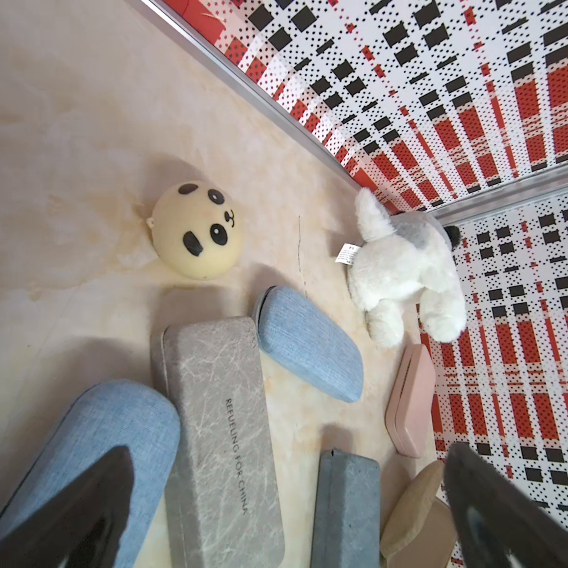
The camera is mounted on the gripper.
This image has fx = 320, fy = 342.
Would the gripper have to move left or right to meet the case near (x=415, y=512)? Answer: Aligning the TCP with the case near (x=415, y=512) requires a shift to the right.
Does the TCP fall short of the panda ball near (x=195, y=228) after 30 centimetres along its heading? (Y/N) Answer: N
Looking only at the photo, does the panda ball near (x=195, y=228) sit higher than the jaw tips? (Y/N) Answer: Y.
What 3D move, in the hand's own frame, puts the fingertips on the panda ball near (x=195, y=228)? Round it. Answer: In the end effector's own frame, reaching the panda ball near (x=195, y=228) takes a move of 6 centimetres left, 2 centimetres up and 14 centimetres forward.
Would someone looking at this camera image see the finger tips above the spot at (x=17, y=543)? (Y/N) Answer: Y.
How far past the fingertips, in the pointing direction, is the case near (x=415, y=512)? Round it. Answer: Moving straight along its axis, the tool tip reaches the level of the case near (x=415, y=512) after 15 centimetres.
